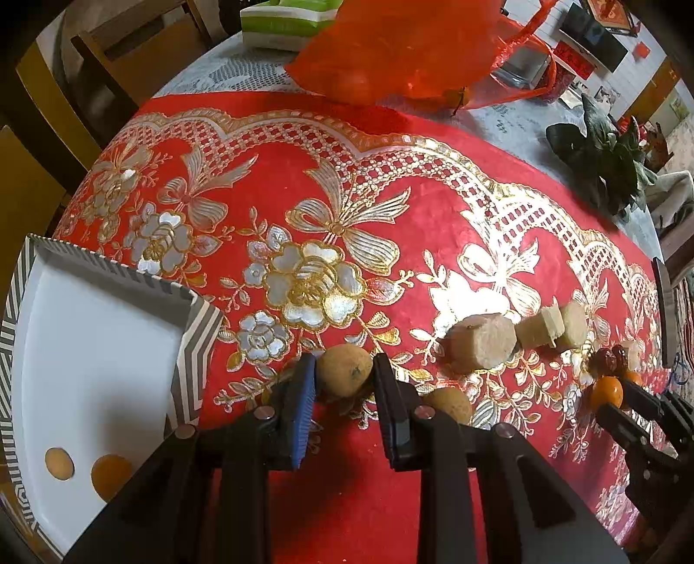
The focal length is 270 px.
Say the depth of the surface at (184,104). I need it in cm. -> around 18.2 cm
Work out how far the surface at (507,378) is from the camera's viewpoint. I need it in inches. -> around 5.2 in
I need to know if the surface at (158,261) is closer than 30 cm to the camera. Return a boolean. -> true
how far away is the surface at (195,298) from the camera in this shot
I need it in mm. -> around 95 mm
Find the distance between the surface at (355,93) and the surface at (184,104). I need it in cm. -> around 17.2 cm
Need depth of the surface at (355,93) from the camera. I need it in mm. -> around 175 mm
